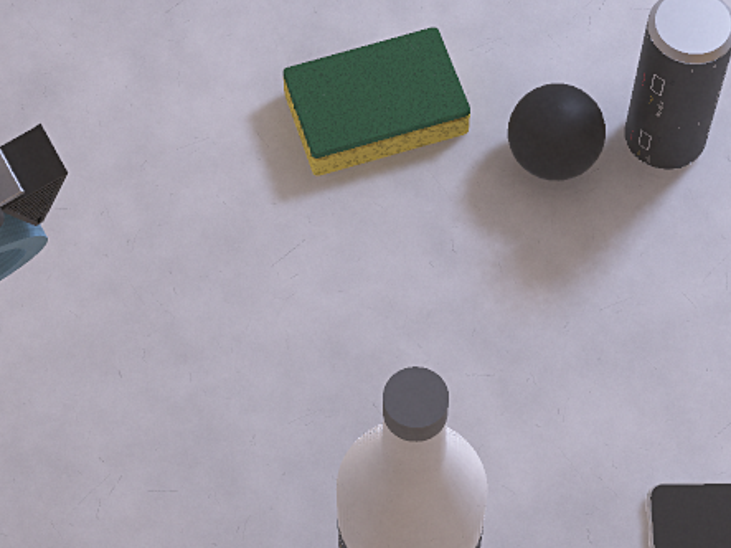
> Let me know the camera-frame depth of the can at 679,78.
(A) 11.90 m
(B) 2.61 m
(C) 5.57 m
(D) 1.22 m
(D) 1.22 m
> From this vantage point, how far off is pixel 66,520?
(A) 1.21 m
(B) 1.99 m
(A) 1.21 m
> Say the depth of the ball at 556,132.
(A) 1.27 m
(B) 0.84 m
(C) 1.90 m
(A) 1.27 m
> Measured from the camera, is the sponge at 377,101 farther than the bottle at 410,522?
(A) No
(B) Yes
(B) Yes
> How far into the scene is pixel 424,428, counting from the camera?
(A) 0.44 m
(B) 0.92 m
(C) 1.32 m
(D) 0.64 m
(B) 0.92 m
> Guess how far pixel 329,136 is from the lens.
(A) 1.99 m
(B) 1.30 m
(B) 1.30 m
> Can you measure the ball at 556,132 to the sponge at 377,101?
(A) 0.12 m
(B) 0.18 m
(A) 0.12 m
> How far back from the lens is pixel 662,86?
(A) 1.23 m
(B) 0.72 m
(A) 1.23 m
